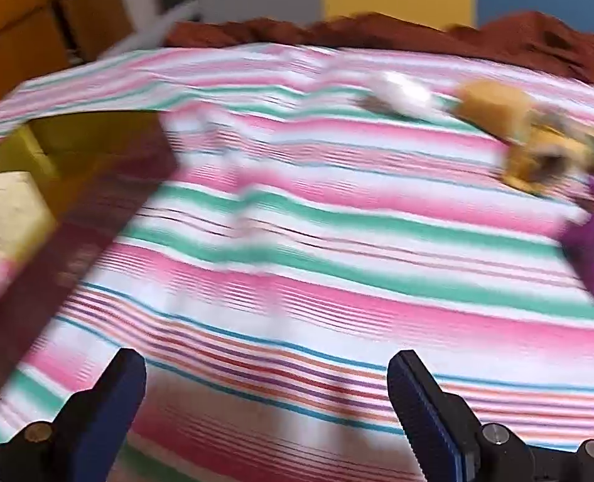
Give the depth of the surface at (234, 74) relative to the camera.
43.6 cm
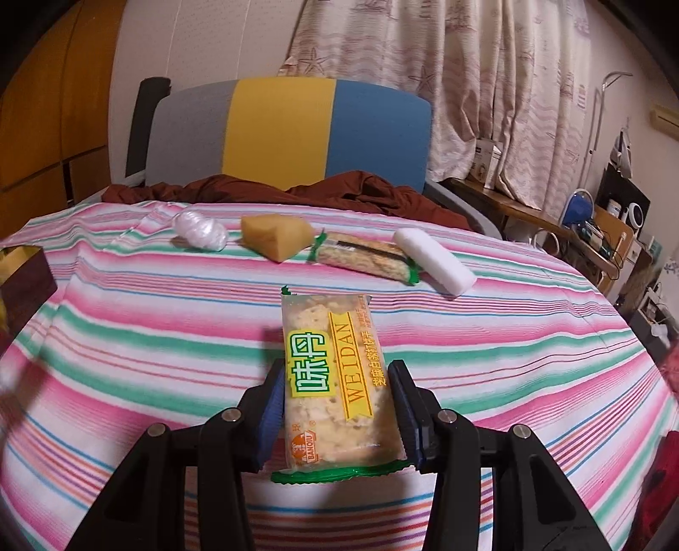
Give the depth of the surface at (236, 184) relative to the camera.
40.8 cm
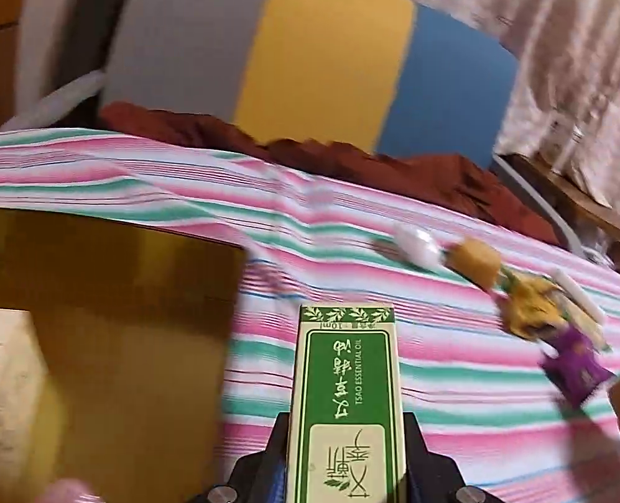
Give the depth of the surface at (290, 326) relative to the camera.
27.0 cm
